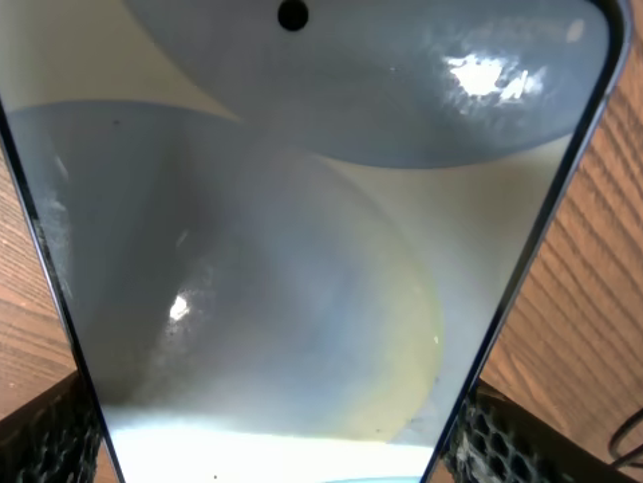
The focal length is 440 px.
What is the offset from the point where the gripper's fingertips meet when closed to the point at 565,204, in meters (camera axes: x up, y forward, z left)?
(0.049, 0.089, -0.108)

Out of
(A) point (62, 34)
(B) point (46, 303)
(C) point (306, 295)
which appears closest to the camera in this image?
(A) point (62, 34)

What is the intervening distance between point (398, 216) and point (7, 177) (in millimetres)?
158

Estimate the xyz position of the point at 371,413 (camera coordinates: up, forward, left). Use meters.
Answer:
(-0.034, 0.086, -0.010)

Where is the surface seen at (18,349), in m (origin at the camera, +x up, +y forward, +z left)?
(-0.059, 0.223, 0.166)

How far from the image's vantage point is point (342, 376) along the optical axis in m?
0.08

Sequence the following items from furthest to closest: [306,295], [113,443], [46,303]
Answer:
1. [46,303]
2. [113,443]
3. [306,295]

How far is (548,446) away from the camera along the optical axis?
0.07 m

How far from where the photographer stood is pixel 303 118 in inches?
2.16

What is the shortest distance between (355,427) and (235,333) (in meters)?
0.03

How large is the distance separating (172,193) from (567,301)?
0.739 ft

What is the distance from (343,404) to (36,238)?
0.06 meters

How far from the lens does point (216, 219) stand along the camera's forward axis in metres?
0.06

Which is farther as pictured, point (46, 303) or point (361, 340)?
point (46, 303)

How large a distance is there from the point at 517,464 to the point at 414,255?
0.126 feet

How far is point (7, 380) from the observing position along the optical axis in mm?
242

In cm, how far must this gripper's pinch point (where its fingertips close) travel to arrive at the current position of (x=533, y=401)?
26.5

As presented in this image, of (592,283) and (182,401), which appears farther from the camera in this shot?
(592,283)

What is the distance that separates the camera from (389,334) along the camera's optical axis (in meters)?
0.07

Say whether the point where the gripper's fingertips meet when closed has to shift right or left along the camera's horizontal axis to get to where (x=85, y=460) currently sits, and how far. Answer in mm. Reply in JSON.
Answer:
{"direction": "left", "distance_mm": 37}

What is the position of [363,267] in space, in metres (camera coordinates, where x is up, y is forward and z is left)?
(-0.004, 0.067, -0.006)

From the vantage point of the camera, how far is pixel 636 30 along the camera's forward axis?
0.14 m

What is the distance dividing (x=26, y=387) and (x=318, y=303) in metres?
0.26

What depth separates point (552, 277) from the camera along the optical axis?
215 mm

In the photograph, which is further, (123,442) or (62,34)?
(123,442)

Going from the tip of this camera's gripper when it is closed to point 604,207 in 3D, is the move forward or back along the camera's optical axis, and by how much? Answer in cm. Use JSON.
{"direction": "forward", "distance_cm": 9.2}

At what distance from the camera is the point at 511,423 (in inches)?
2.93
